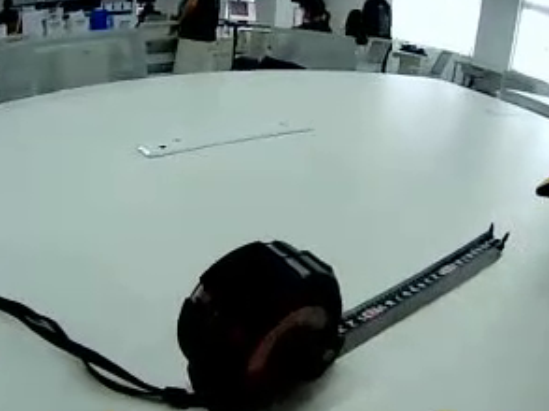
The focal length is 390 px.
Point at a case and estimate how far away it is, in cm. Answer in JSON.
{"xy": [258, 324], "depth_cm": 16.6}
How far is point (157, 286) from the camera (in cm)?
27.8
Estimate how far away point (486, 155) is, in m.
0.695
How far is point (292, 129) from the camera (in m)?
0.646
